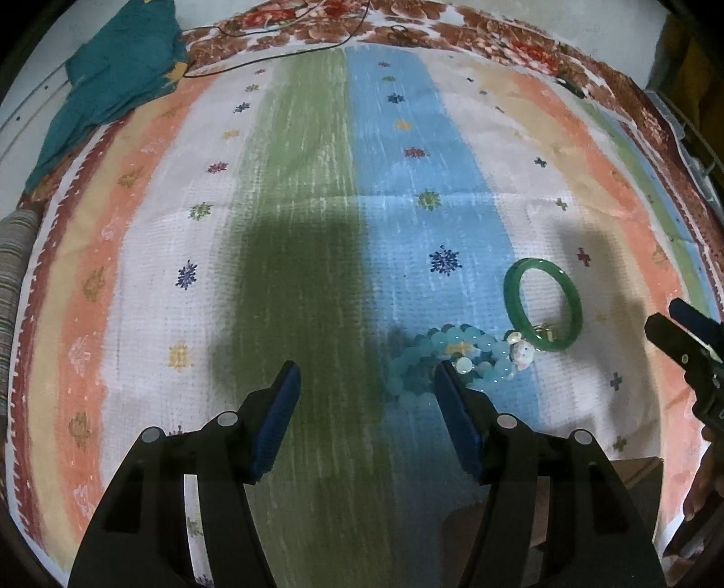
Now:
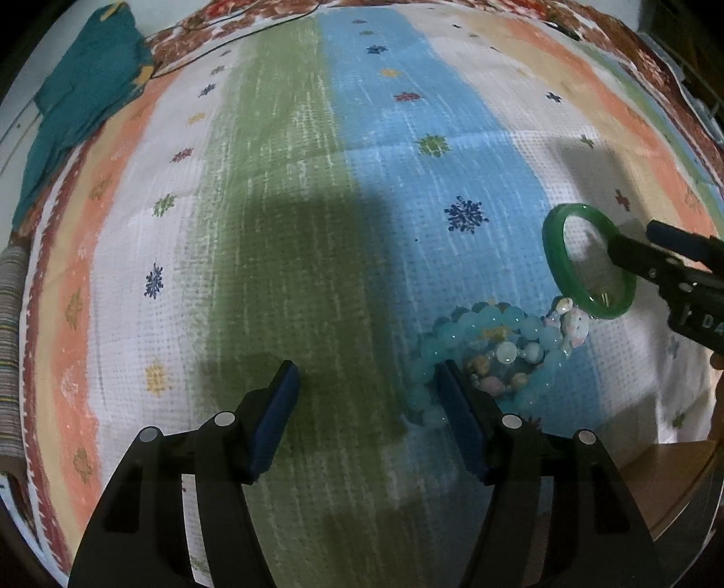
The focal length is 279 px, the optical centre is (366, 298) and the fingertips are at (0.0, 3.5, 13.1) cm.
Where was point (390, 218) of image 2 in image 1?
[387, 256]
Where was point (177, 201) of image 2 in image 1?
[213, 210]
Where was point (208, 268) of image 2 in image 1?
[238, 272]
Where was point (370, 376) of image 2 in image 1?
[359, 370]
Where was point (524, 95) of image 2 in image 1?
[514, 159]
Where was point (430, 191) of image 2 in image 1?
[420, 238]
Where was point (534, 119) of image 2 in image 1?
[518, 183]
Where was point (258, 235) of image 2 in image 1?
[283, 253]
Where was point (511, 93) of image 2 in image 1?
[503, 156]
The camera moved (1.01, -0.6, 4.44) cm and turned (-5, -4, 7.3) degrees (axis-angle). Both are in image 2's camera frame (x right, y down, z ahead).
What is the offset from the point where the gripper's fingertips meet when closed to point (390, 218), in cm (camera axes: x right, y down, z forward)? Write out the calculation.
Same point in image 1: (387, 256)
Lens distortion: small
Without the rotation = (387, 256) rotated by (5, 4, -7.3) degrees = (400, 227)
Parallax in x = 400 - 390 = 10 px
Pixels from centre = 400 - 366 = 34 px
Depth = (focal length * move right - pixels from centre * move ahead) / parallax = (279 * 1.01 - 34 * 4.44) / 10 = (281.79 - 150.96) / 10 = 130.83 / 10 = 13.1 cm
Right of the camera ~ 1.2 cm
Down from the camera ~ -3.9 cm
Offset = (right, down, depth) - fingertips = (1.2, -3.9, 13.1) - (0.0, 3.5, 13.1) = (1.2, -7.4, 0.0) cm
Would the fingertips close on that exact spot? no
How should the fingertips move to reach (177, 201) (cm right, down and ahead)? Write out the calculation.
Same point in image 1: (213, 210)
Lens distortion: too large to triangulate
Depth ~ 15.4 cm
Right of the camera ~ -13.4 cm
Down from the camera ~ -6.9 cm
Offset = (right, down, depth) - fingertips = (-13.4, -6.9, 15.4) - (0.0, 3.5, 13.1) = (-13.4, -10.4, 2.3) cm
Would the fingertips close on that exact spot? no
